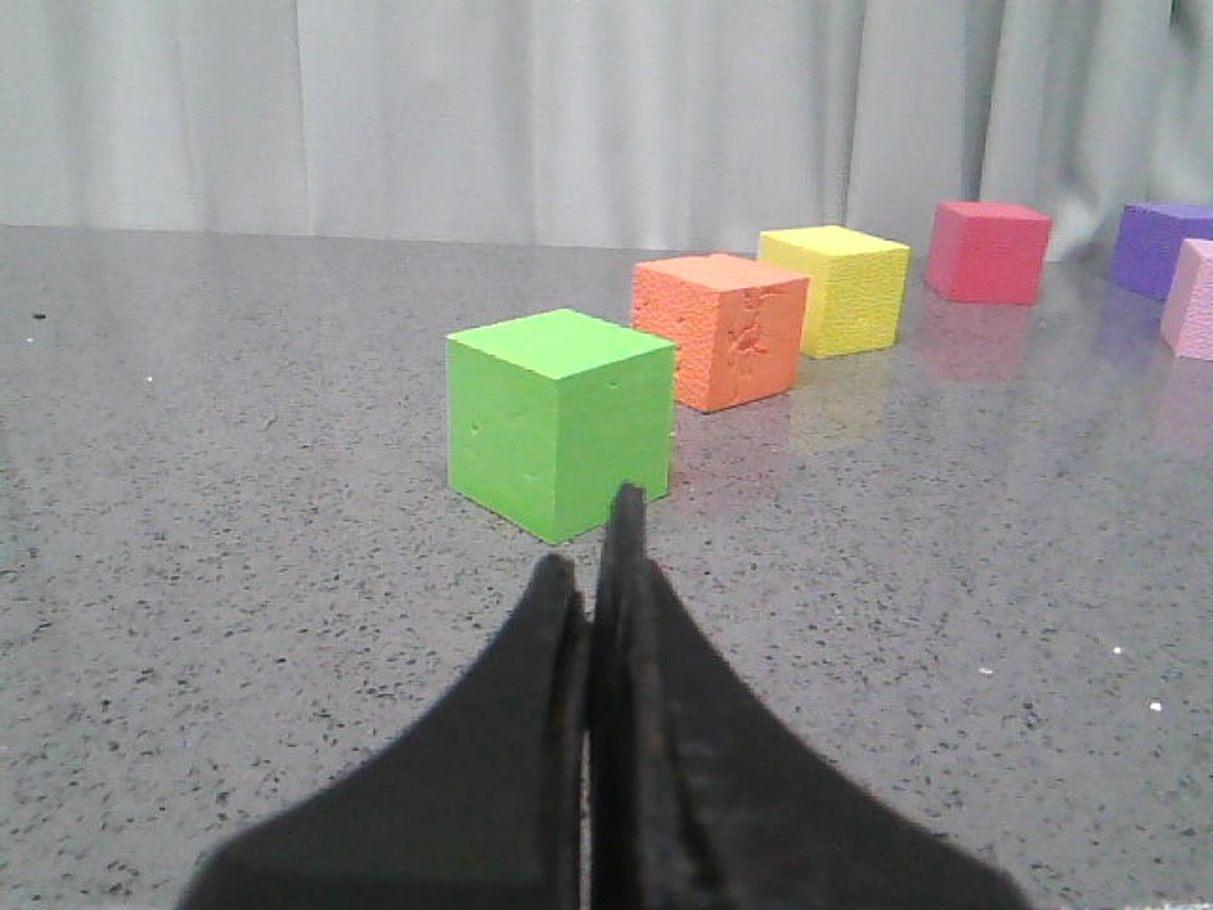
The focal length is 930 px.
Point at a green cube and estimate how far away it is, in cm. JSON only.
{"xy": [561, 393], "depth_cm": 30.0}
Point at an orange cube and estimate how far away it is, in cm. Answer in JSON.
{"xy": [730, 311], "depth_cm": 42.4}
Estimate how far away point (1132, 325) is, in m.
0.613
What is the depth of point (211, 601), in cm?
28.1
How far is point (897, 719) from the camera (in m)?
0.245
